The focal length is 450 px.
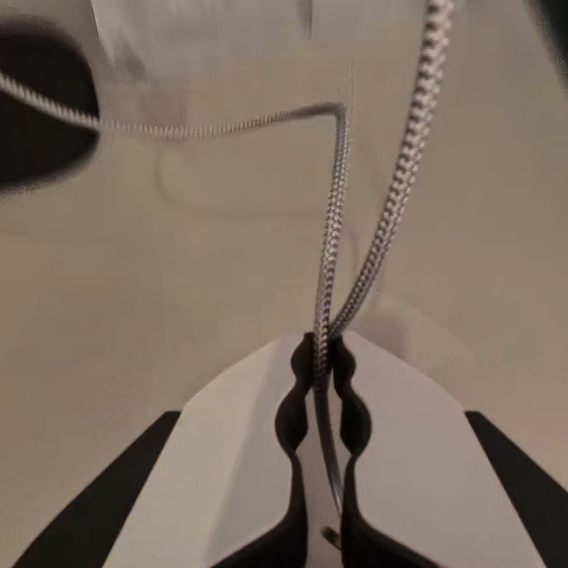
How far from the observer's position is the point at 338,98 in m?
0.386

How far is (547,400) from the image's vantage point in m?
0.291

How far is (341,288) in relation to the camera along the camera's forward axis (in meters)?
0.333

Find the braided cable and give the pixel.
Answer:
[433, 26]

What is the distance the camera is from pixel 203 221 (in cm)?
35.5

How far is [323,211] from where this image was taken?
352mm

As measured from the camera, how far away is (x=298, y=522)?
0.069 m

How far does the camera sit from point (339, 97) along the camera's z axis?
38.6cm
